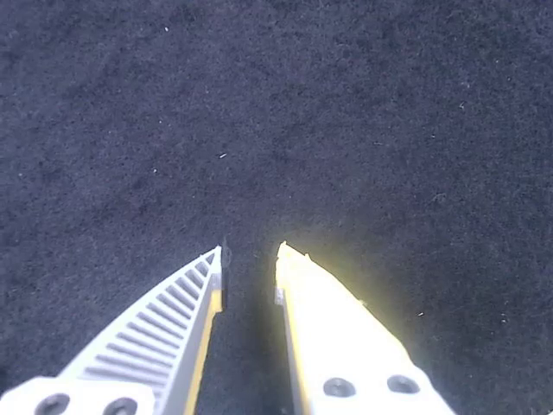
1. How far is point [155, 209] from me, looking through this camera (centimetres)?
14.7 centimetres
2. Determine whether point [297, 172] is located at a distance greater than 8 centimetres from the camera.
yes
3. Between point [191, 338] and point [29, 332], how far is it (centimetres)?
8.4 centimetres
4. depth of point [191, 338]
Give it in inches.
3.6 inches
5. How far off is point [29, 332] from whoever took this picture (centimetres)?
14.0 centimetres
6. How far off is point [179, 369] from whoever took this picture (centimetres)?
8.0 centimetres
